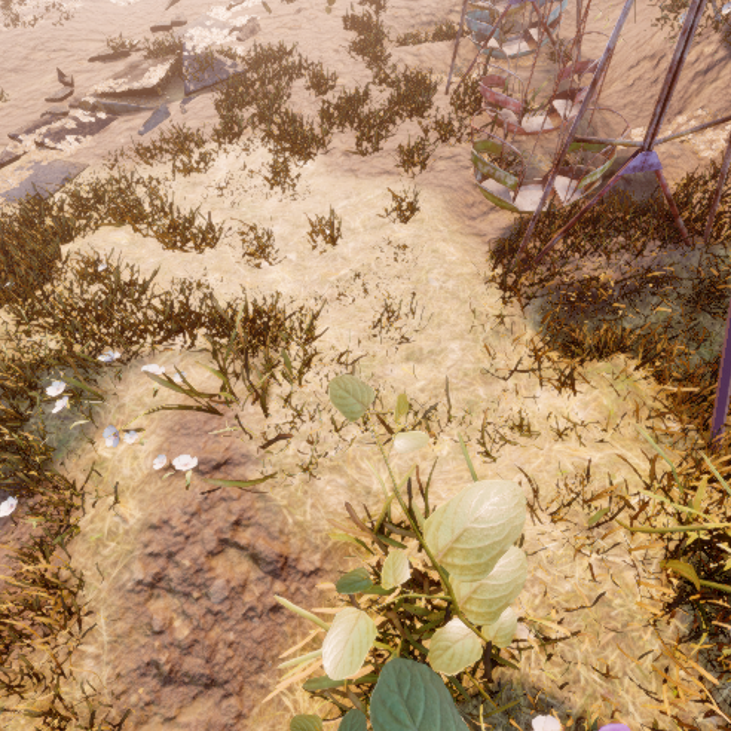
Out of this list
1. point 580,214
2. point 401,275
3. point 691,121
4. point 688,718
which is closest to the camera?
point 688,718

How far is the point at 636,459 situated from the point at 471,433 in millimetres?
1852

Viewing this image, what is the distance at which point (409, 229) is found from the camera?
8.36m

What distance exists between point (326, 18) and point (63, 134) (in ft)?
26.2

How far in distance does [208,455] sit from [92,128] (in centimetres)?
1025

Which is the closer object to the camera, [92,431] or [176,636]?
[176,636]

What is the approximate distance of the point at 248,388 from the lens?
5.90 metres

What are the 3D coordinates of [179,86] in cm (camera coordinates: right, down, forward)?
(-463, -700, 1292)

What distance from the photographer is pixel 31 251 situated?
8.05 m

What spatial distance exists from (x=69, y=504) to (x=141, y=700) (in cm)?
216

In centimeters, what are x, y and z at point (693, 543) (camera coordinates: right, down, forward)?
(277, 150, 370)

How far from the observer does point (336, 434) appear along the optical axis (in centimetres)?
540

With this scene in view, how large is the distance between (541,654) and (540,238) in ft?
19.8

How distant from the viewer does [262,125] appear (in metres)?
11.2

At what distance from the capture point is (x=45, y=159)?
1144cm

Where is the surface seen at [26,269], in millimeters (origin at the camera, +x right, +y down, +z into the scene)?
(-5461, -1518, 8331)

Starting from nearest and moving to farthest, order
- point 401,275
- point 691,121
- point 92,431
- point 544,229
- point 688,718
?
point 688,718
point 92,431
point 401,275
point 544,229
point 691,121

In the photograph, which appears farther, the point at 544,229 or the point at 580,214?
the point at 544,229

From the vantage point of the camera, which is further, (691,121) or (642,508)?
(691,121)

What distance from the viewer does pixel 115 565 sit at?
4.99m

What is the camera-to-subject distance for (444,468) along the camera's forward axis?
5538 mm

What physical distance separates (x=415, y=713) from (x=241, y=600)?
132 inches

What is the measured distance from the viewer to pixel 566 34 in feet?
44.9
